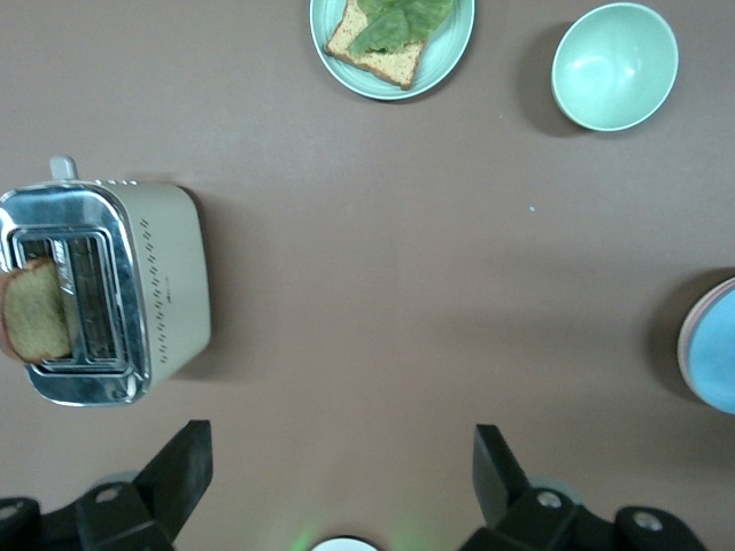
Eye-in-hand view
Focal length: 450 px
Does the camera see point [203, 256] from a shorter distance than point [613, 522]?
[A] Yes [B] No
B
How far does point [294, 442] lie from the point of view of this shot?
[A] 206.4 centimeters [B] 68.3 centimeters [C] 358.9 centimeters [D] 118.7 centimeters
B
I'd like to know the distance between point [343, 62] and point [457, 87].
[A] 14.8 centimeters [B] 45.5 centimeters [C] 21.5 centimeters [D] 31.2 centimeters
A
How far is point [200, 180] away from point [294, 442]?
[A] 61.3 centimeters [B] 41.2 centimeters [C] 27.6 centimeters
B
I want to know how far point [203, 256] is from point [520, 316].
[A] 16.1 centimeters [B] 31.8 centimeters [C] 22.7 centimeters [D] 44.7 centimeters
D
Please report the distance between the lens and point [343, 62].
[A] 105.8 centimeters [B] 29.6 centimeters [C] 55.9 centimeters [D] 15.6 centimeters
C
